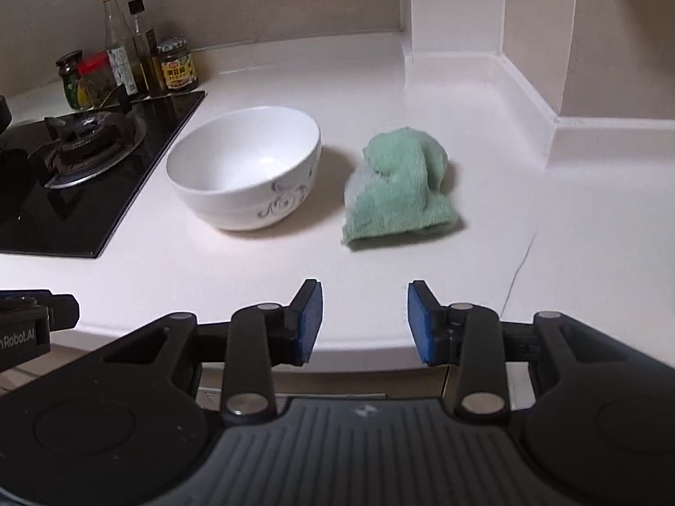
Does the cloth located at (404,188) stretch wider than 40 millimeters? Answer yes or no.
yes
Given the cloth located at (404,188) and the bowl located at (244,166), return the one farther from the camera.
bowl
